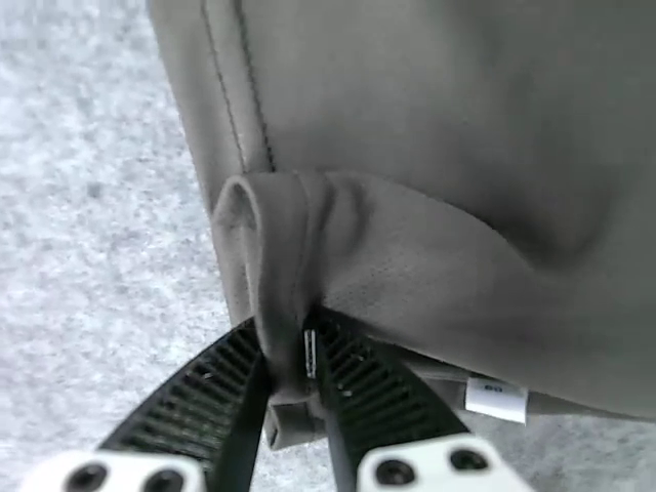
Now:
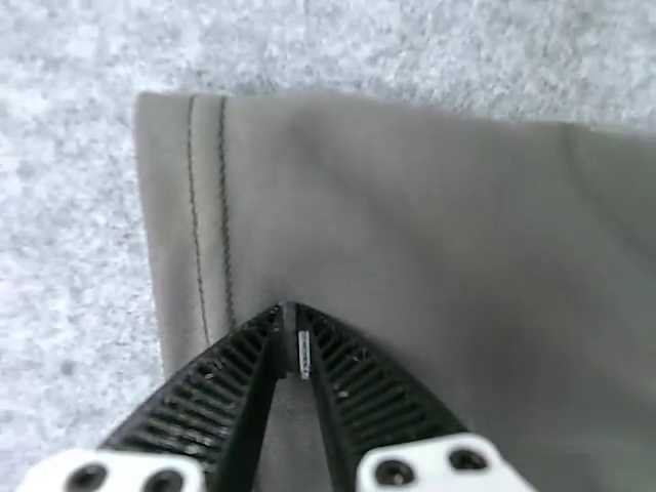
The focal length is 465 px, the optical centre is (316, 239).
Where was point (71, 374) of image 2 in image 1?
[100, 200]
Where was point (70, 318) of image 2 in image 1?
[85, 140]
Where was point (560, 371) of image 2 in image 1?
[629, 145]
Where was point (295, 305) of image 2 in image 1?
moved
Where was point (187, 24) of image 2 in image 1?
out of view
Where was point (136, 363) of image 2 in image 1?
[164, 182]
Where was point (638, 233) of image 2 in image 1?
out of view
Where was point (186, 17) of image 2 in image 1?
out of view
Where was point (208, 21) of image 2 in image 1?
out of view
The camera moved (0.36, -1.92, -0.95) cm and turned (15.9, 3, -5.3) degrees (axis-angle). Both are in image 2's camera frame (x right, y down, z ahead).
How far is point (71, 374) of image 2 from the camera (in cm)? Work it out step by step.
Match in image 1: (100, 200)
Lens distortion: small
Corrected for the turn = (100, 200) rotated by (-15.9, -3, 5.3) degrees = (66, 309)
Disparity in y = 309 - 374 = -65 px
Pixels from centre = 309 - 239 = 70 px
Depth = (focal length * move down - pixels from centre * move ahead) / disparity = (465 * (-1.92) - 70 * (-0.95)) / (-65) = (-892.8 - (-66.5)) / (-65) = -826.3 / (-65) = 12.7 cm
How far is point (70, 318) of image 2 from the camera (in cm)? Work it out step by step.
Match in image 1: (85, 140)
Lens distortion: small
Corrected for the turn = (85, 140) rotated by (-15.9, -3, 5.3) degrees = (65, 248)
Disparity in y = 248 - 318 = -70 px
Pixels from centre = 248 - 239 = 9 px
Depth = (focal length * move down - pixels from centre * move ahead) / disparity = (465 * (-1.92) - 9 * (-0.95)) / (-70) = (-892.8 - (-8.55)) / (-70) = -884.25 / (-70) = 12.6 cm
